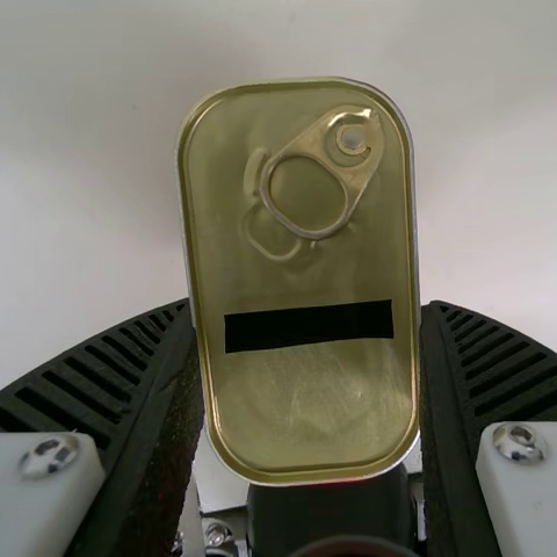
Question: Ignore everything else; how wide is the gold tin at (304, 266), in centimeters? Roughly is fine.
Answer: 6 cm

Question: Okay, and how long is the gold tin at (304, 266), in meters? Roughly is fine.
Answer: 0.10 m

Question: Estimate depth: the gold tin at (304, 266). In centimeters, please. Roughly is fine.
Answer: 11 cm

